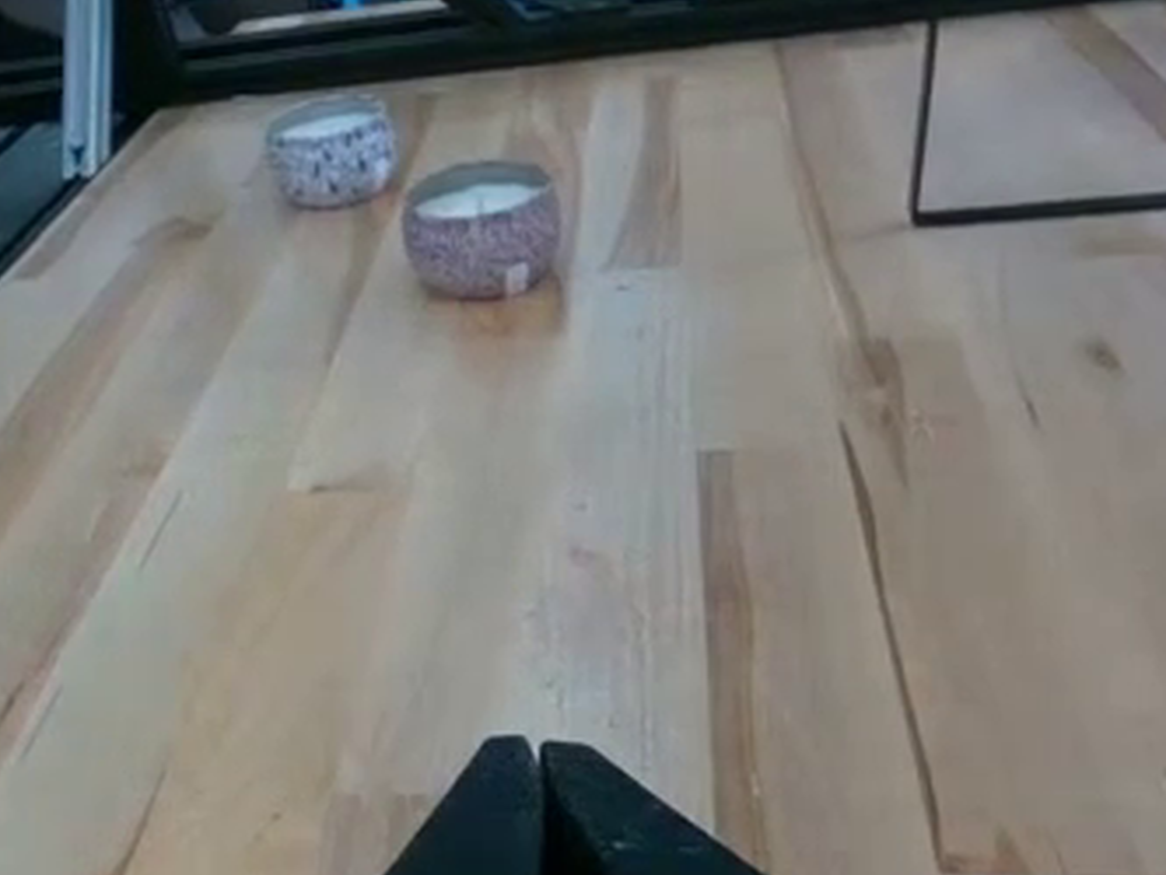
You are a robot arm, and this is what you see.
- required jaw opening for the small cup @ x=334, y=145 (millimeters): 60
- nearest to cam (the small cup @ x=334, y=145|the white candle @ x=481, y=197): white candle
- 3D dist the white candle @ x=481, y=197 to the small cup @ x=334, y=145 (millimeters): 120
